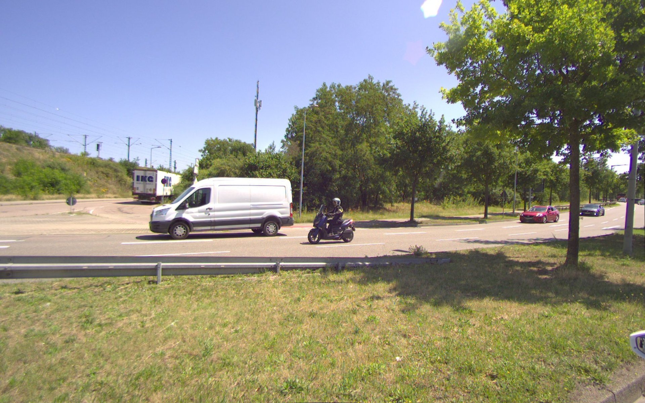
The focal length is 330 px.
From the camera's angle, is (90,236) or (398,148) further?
(398,148)

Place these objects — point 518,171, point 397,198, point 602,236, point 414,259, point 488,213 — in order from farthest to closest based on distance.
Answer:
point 397,198 > point 518,171 > point 488,213 > point 602,236 > point 414,259

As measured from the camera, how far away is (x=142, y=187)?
1500 inches

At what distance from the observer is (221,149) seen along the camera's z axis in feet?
168

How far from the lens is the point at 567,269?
22.0ft

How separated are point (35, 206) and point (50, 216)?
8470 mm

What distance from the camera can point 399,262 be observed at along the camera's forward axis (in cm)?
739

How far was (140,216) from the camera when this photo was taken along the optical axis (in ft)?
73.2

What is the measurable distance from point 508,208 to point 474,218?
1873 centimetres

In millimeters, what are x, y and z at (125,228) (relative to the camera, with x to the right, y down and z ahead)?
(-9102, 1077, 15082)

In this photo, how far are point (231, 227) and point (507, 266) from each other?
10294 millimetres

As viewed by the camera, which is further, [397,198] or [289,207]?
[397,198]

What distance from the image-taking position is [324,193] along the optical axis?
108 ft

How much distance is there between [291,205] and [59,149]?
174 feet

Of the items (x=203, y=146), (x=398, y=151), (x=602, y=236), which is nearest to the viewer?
(x=602, y=236)

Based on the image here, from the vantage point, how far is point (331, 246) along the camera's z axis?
10862 mm

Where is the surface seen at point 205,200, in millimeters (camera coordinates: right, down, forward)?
(-4831, -145, 13407)

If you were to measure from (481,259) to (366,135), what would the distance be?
95.7ft

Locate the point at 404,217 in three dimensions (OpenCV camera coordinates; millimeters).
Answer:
(6610, 1106, 27570)

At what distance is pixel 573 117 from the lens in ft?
19.9

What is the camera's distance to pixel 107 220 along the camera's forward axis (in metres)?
18.4

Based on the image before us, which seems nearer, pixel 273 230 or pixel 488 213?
pixel 273 230

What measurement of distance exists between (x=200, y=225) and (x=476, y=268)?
33.6ft
